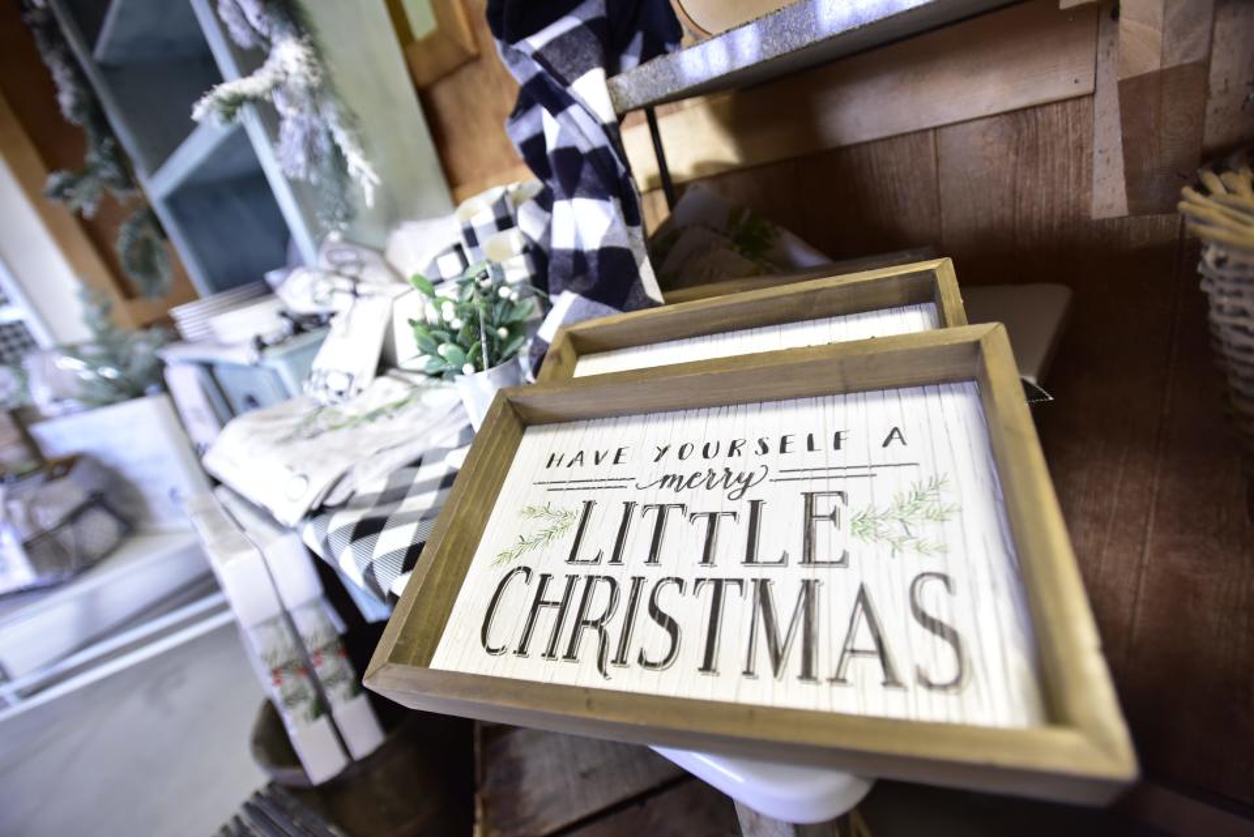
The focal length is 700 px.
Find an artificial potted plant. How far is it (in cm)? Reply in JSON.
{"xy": [474, 332], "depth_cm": 67.8}
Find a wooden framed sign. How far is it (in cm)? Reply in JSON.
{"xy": [773, 571], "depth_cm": 36.8}
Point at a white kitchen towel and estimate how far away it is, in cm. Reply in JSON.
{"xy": [332, 444], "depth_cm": 83.7}
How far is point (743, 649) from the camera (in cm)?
34.7
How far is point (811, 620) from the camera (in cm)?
34.7
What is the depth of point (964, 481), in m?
0.359
